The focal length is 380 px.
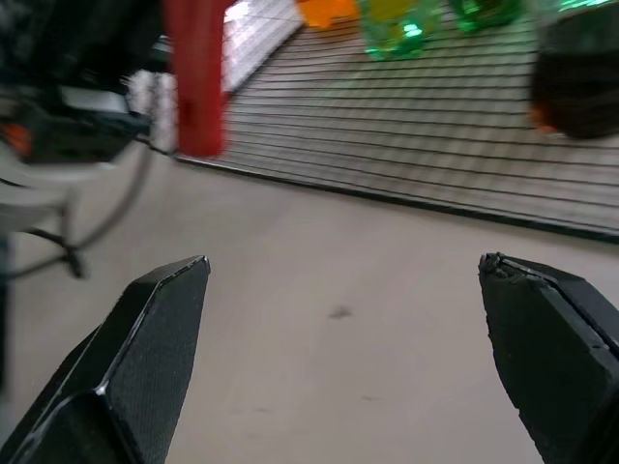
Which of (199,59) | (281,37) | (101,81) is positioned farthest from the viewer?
(281,37)

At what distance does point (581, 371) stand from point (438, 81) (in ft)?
0.79

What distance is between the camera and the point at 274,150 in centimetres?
28.8

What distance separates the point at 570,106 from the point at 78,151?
21.4cm

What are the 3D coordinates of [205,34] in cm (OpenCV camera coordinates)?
(-2.5, -5.0, 9.7)

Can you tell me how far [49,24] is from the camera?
0.12 m

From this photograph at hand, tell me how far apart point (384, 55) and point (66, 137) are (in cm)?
24.9

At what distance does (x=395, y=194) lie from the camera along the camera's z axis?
21.2 centimetres

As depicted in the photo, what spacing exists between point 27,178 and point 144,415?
15.0 cm

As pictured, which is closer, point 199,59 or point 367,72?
point 199,59

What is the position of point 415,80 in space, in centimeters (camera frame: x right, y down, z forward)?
(8.0, -10.8, 27.2)

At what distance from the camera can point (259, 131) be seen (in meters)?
0.31

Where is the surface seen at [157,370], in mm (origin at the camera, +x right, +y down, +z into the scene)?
(-27, 25, 69)

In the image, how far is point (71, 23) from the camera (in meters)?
0.11

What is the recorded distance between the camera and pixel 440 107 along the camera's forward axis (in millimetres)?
243

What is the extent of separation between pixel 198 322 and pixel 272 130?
235mm

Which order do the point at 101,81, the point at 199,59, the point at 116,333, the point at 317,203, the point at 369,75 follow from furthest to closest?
the point at 369,75 → the point at 317,203 → the point at 101,81 → the point at 199,59 → the point at 116,333

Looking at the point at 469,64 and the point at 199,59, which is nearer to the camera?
the point at 199,59

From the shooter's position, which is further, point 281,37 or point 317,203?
point 281,37

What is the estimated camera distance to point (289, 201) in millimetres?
248

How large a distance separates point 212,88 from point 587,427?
0.11m

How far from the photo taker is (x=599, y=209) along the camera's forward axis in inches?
6.39

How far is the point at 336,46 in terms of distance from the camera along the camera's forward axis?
1.160 ft
